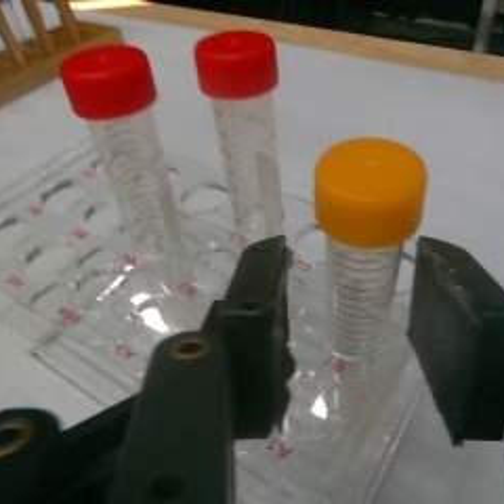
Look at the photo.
Which way should I push the orange-capped tube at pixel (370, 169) to get it closer to the red cap at pixel (108, 72): left or right, from the camera's view?
Answer:
left
Pushing the red cap at pixel (108, 72) rightward: does that bring it nearer the image centre?
Answer:
yes
To approach the orange-capped tube, should a gripper at the image's centre head right or left in the picture?
Answer:
right
